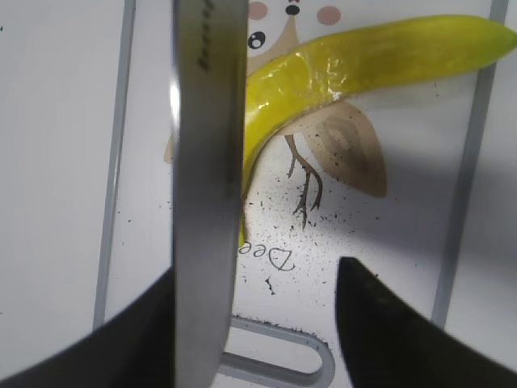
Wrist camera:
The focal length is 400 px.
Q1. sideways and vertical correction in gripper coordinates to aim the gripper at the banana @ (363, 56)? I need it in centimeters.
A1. right: 4.9 and up: 6.1

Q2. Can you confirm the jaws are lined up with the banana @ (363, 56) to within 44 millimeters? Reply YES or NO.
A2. NO

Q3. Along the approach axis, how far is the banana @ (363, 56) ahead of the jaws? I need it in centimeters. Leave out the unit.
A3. 10.7

